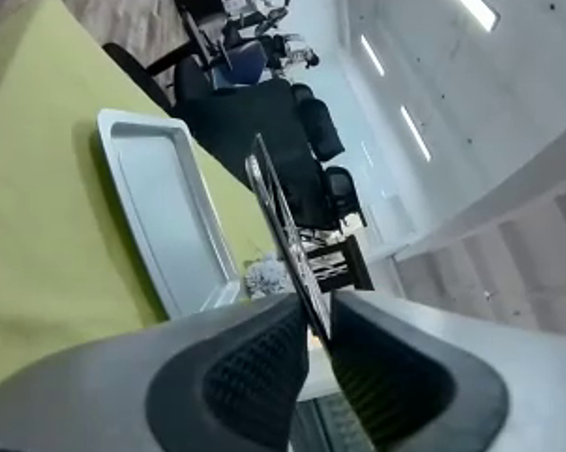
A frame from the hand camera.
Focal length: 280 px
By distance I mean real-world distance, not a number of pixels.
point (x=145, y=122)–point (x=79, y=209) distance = 0.16 metres
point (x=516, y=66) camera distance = 2.34 metres
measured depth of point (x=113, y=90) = 0.32 metres
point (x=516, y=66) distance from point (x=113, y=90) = 3.98 metres
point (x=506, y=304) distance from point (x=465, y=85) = 3.88 metres
